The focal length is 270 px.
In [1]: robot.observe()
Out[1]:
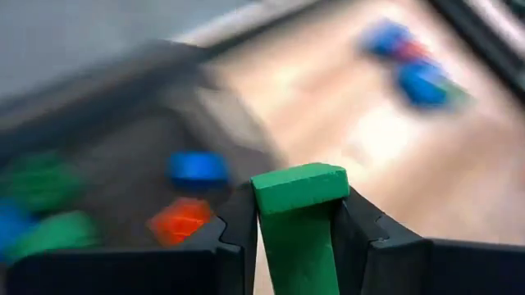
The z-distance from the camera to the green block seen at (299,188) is 85 millimeters.
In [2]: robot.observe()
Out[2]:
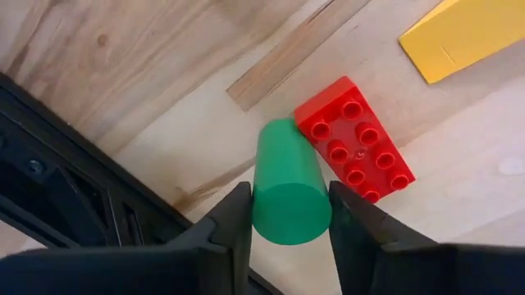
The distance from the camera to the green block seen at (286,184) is 87 millimeters.
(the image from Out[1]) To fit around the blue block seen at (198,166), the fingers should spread 44 millimeters.
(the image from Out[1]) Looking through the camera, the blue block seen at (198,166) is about 207 millimeters away.
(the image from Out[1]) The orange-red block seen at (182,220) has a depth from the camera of 191 millimeters.
